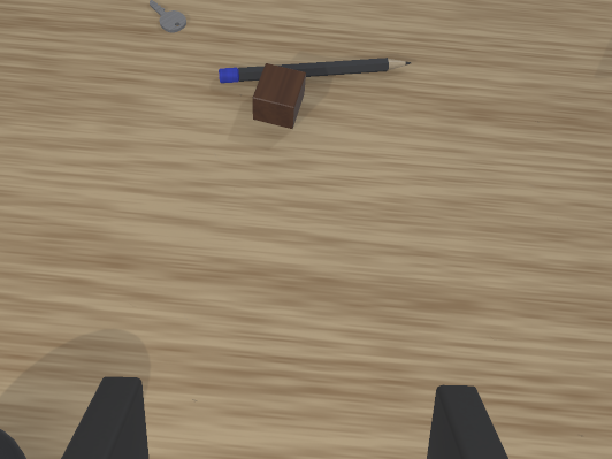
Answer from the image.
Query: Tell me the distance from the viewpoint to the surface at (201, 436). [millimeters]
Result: About 305 millimeters from the camera.
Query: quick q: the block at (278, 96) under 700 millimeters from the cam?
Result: yep
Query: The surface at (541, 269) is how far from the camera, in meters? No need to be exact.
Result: It's about 0.36 meters away.
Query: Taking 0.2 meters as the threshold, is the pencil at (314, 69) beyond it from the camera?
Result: yep
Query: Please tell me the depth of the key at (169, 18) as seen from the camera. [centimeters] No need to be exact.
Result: It's 43 centimeters away.
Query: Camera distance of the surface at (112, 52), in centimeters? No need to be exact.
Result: About 42 centimeters from the camera.
